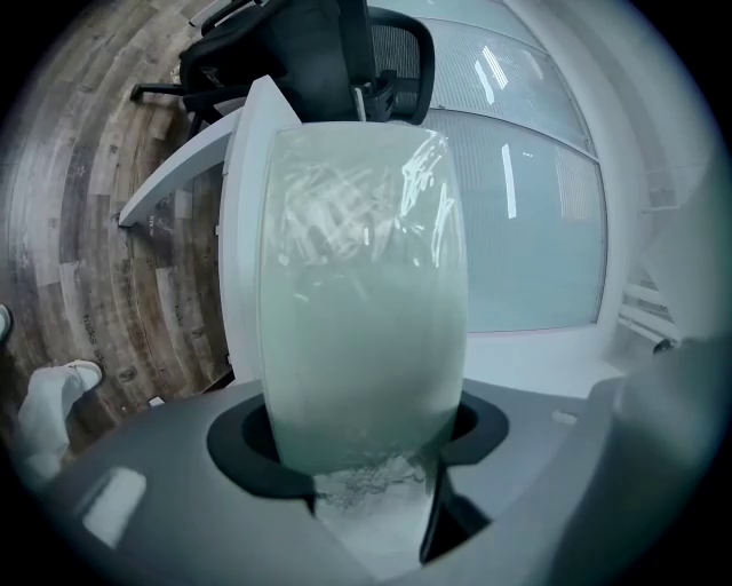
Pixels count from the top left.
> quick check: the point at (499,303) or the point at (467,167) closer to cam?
The point at (467,167)
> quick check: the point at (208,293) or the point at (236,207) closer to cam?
The point at (236,207)
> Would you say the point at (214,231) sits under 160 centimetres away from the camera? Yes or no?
Yes
